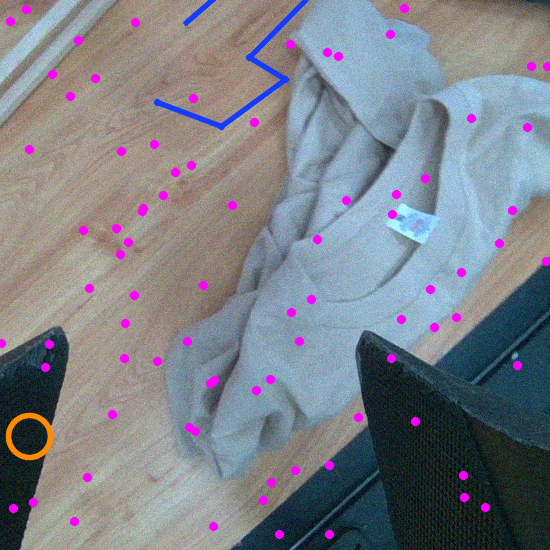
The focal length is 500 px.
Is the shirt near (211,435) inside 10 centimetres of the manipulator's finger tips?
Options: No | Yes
No
